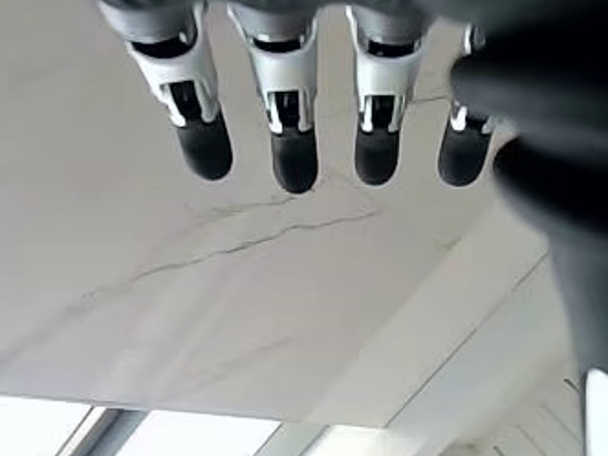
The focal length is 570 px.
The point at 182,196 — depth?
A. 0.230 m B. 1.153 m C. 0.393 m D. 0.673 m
B. 1.153 m
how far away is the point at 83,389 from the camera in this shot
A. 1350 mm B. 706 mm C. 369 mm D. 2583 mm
A. 1350 mm
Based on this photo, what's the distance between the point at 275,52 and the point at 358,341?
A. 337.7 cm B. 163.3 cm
B. 163.3 cm
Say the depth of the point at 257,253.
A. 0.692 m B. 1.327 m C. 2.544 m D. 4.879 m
B. 1.327 m
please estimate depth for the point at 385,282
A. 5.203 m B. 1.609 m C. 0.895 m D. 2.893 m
B. 1.609 m
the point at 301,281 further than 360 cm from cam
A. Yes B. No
B. No
